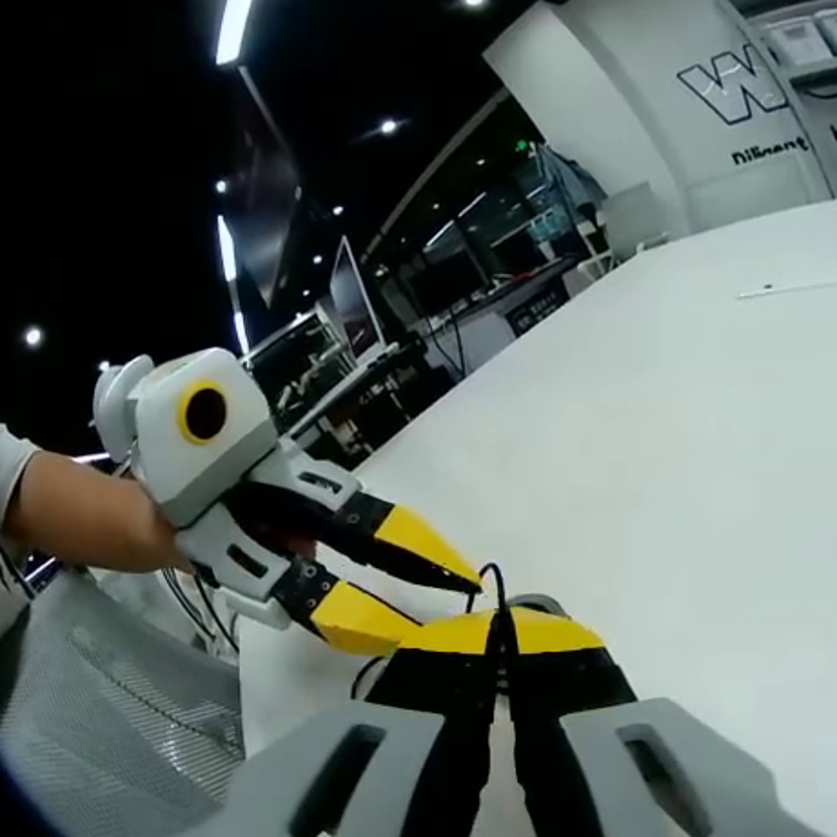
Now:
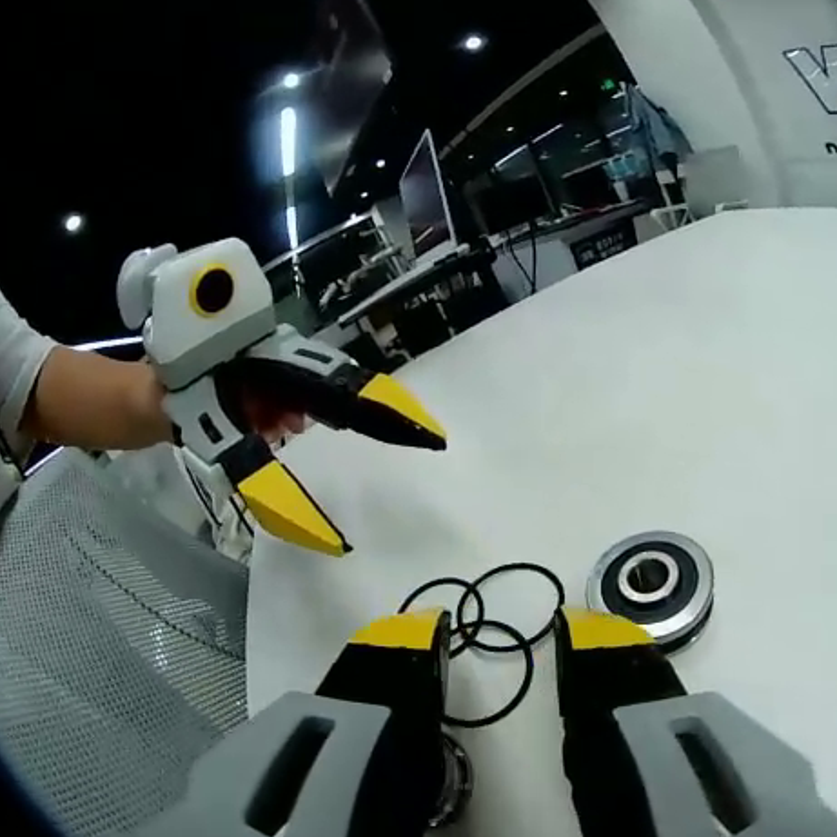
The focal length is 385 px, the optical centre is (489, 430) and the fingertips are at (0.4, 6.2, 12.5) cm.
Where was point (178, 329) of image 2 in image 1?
[173, 461]
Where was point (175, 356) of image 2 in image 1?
[175, 493]
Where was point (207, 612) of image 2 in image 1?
[216, 713]
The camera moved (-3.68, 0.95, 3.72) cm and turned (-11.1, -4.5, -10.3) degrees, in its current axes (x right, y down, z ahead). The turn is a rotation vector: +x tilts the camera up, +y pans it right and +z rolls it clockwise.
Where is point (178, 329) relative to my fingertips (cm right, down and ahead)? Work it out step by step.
Same point in image 1: (173, 461)
Lens distortion: too large to triangulate
Depth by eye ≈ 13.7 cm
Right of the camera ≈ -15.1 cm
Down from the camera ≈ -4.9 cm
Offset = (right, down, depth) - fingertips = (-15.1, -4.9, 13.7) - (0.4, 6.2, 12.5) = (-15.5, -11.1, 1.2) cm
Between the fingers? no
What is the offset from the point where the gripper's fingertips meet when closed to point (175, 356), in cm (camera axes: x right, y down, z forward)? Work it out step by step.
Same point in image 1: (175, 493)
Lens distortion: too large to triangulate
Depth by eye ≈ 14.0 cm
Right of the camera ≈ -15.5 cm
Down from the camera ≈ -3.7 cm
Offset = (right, down, depth) - fingertips = (-15.5, -3.7, 14.0) - (0.4, 6.2, 12.5) = (-15.9, -9.9, 1.5) cm
Between the fingers? no
